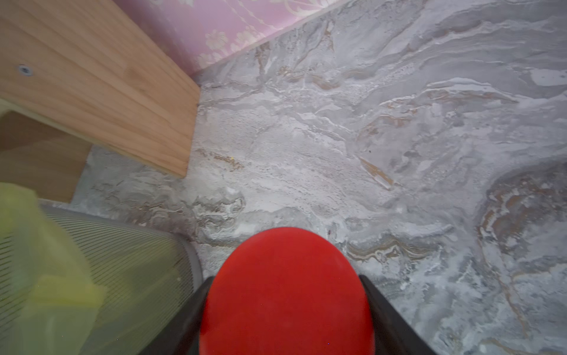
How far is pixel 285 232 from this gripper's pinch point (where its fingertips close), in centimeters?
2.6

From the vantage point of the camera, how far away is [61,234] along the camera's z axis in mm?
162

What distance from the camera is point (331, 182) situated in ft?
0.842

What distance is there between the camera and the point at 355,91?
28.6 cm

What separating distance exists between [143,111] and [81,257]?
21.5cm

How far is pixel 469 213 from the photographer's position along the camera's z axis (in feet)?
0.633

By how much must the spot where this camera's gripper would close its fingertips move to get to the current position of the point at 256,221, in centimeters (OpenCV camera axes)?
(-3.9, 1.1, 18.5)

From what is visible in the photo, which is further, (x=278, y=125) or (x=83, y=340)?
(x=278, y=125)

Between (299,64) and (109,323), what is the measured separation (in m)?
0.389

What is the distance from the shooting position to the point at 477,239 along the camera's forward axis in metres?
0.185

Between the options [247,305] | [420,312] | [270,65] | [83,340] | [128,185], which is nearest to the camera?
[247,305]

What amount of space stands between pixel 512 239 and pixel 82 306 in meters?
0.359

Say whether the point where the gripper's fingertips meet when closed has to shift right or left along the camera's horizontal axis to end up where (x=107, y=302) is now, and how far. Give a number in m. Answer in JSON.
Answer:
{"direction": "left", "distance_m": 0.155}

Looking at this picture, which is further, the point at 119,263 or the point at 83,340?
the point at 119,263

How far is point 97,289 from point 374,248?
0.257 meters

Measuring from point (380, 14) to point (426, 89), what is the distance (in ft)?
0.505

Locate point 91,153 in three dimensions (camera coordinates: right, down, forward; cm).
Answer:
(-53.1, -5.4, 54.7)

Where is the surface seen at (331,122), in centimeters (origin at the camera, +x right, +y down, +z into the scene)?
(6.9, -7.0, 28.5)

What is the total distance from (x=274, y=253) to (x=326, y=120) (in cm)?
23.9

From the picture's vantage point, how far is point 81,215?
215mm

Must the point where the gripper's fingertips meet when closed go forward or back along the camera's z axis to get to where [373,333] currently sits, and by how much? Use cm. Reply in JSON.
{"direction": "back", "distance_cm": 2.4}

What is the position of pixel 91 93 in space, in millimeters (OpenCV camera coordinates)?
(-241, -94, 248)

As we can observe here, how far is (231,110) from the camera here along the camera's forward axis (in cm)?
37.7

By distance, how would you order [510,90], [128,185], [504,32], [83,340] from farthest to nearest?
[128,185]
[504,32]
[510,90]
[83,340]

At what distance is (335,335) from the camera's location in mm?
70

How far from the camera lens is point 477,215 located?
0.190 metres

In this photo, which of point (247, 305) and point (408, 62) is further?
point (408, 62)
